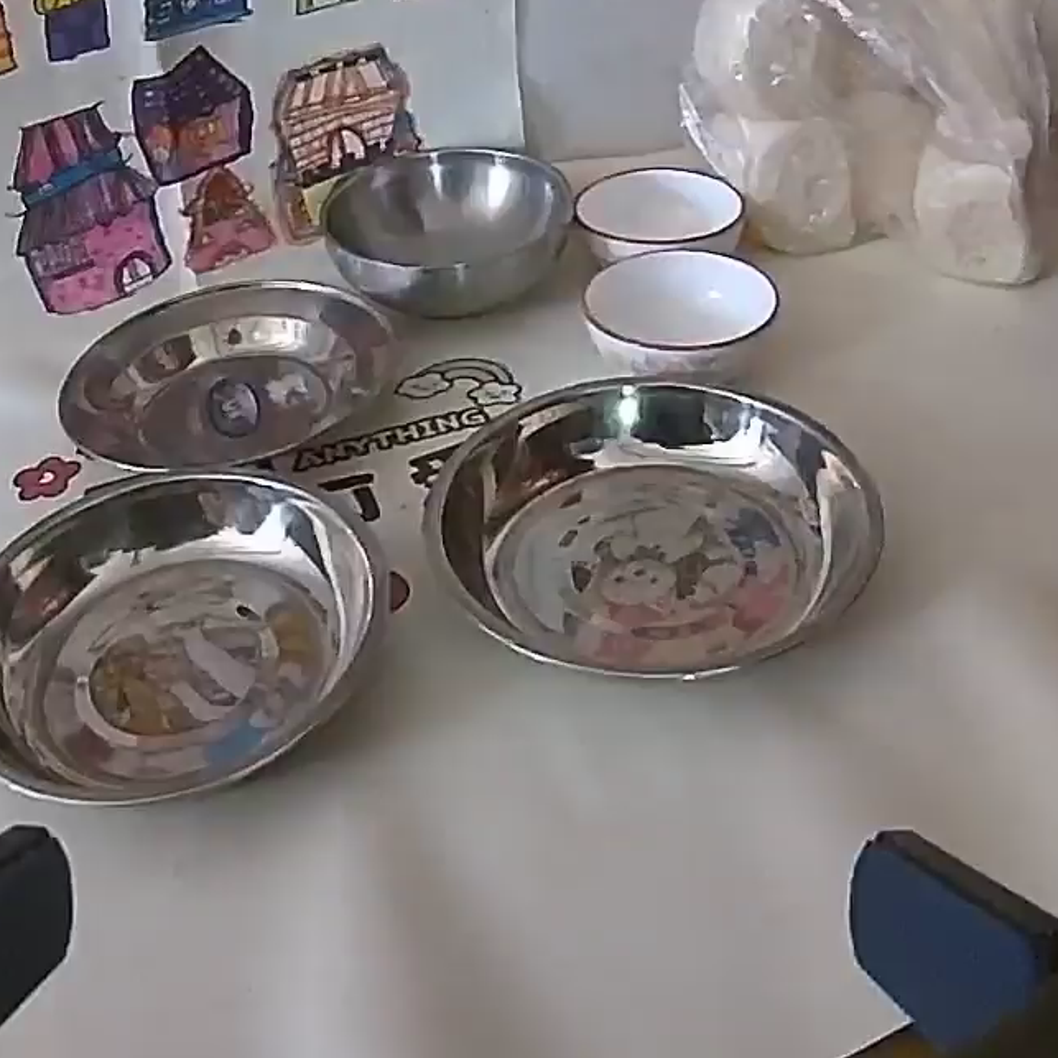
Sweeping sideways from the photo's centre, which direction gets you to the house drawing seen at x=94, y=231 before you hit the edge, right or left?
left
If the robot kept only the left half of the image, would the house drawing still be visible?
yes
